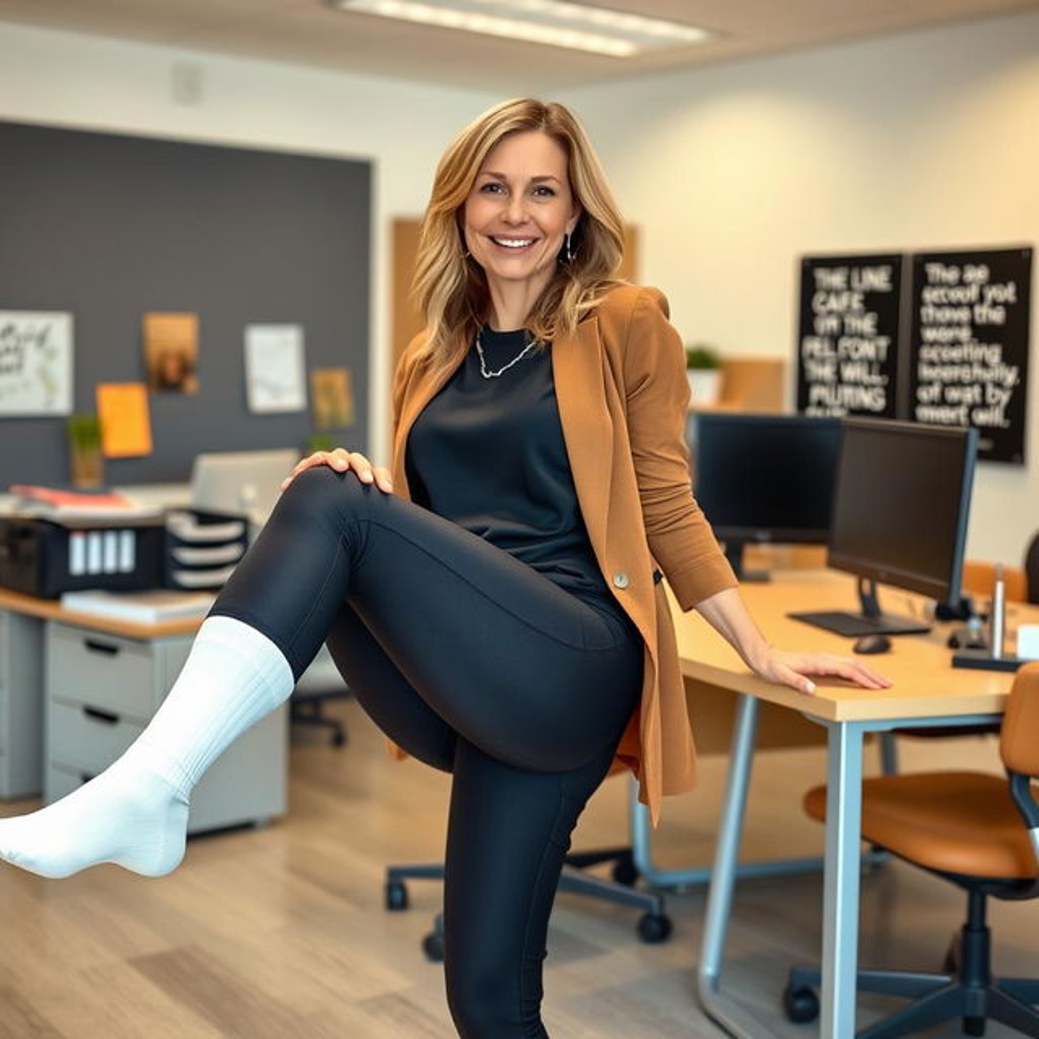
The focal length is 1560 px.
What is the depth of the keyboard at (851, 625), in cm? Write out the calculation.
Edges: (789, 618), (930, 626)
True size: about 30.4 cm
Size in pixels = sqrt((930 - 789)^2 + (626 - 618)^2) = 141 px
Distance from the camera = focal length * true size / size in pixels = 1560 * 30.4 / 141 = 336.3 cm
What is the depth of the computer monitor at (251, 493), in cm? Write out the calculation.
Edges: (192, 473), (291, 473)
True size: about 34.3 cm
Size in pixels = 291 - 192 = 99 px
Distance from the camera = focal length * true size / size in pixels = 1560 * 34.3 / 99 = 540.5 cm
